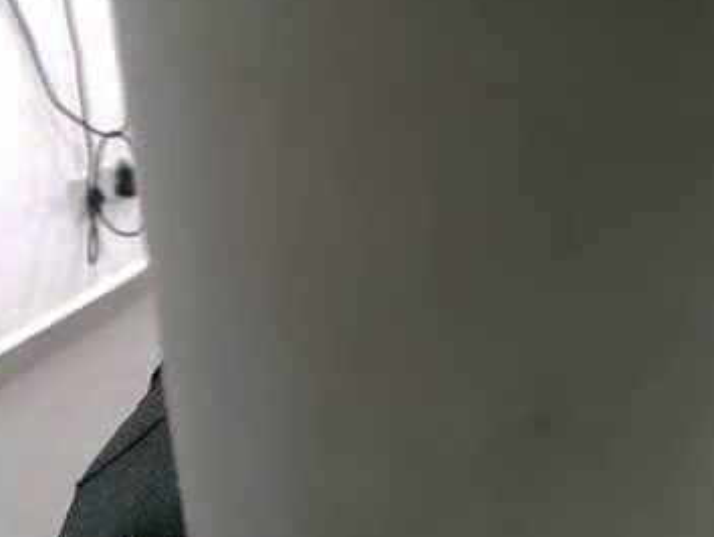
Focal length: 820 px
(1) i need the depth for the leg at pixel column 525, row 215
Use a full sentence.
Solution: In this image, the depth of the leg at pixel column 525, row 215 is roughly 46 mm.
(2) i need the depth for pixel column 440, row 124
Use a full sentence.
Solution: In this image, the depth of pixel column 440, row 124 is roughly 45 mm.
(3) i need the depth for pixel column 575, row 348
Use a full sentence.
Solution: In this image, the depth of pixel column 575, row 348 is roughly 48 mm.
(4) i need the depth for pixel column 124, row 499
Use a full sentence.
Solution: In this image, the depth of pixel column 124, row 499 is roughly 74 mm.
